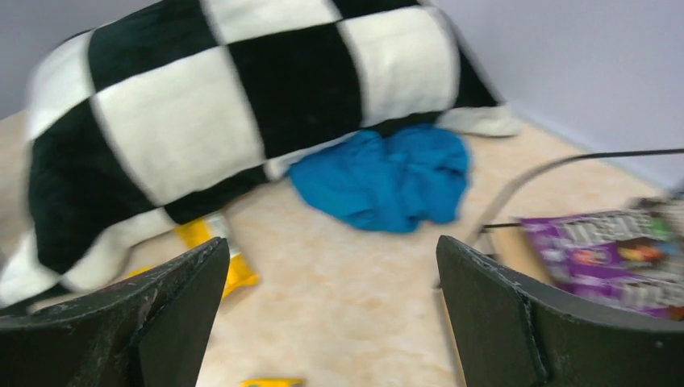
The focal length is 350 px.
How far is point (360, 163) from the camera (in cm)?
49.1
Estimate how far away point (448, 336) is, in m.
0.402
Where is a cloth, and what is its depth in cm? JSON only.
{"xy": [385, 183], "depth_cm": 45.5}
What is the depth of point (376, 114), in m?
0.487
